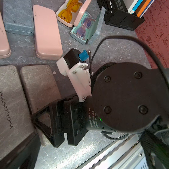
In the wrist camera view, aligning the jaws with the pink open case seen at (x=71, y=12) takes a move of 3in left and 5in up.
To bring the fingertips to the teal-lined open case seen at (x=85, y=28), the gripper must move 1in left, 2in up and 16in forward.
In the photo, the grey-brown case seen at (x=39, y=84) is found to the left of the gripper.
